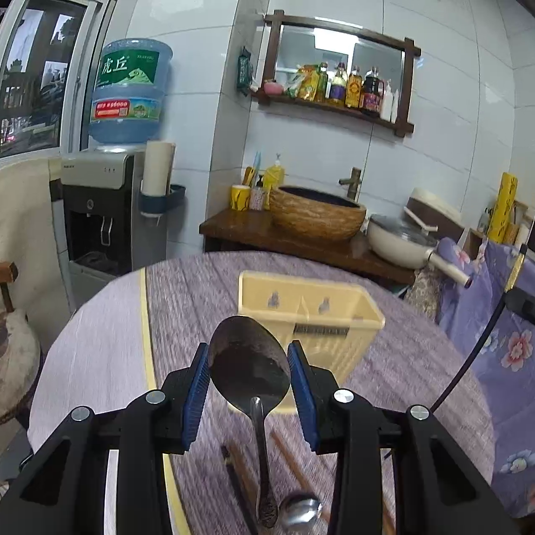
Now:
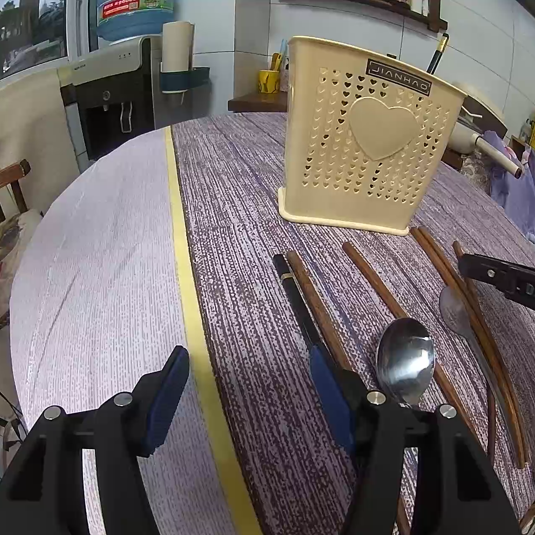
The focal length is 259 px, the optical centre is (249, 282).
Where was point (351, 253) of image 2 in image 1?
[276, 436]
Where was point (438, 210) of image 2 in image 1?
[366, 372]
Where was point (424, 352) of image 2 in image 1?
[311, 510]
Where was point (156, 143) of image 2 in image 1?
[133, 300]
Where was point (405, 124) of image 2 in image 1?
[322, 359]
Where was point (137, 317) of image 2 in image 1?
hidden
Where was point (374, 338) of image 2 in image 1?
[282, 497]
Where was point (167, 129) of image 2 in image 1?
[142, 275]
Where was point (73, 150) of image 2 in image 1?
[55, 247]
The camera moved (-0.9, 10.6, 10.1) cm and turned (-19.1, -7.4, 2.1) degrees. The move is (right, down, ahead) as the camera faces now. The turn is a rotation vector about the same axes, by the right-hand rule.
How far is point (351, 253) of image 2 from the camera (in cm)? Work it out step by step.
Same point in image 1: (276, 436)
Lens distortion: too large to triangulate
Depth: about 18.9 cm
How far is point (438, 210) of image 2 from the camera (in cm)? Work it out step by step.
Same point in image 1: (366, 372)
Lens distortion: too large to triangulate
Depth: about 26.1 cm
